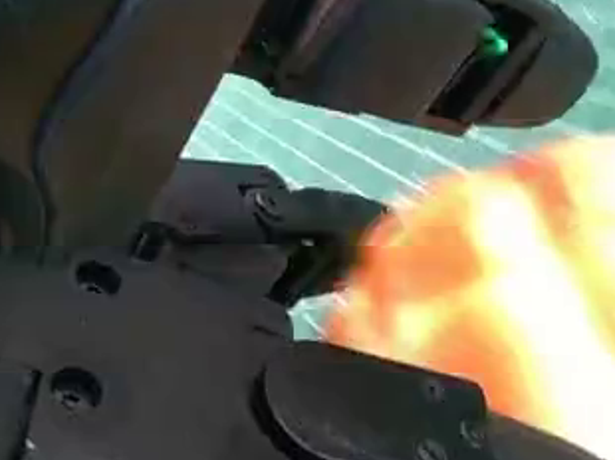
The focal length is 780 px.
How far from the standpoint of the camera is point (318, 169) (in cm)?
26.5

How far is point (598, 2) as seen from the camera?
0.209m

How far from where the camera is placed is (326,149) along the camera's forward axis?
0.268 m

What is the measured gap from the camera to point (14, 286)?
65mm

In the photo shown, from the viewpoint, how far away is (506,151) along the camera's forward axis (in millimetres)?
204

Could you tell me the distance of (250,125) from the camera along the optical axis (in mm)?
320

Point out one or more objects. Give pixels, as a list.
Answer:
- bun (614, 280)

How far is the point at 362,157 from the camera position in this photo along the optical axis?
0.250 metres

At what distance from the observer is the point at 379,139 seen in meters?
0.247
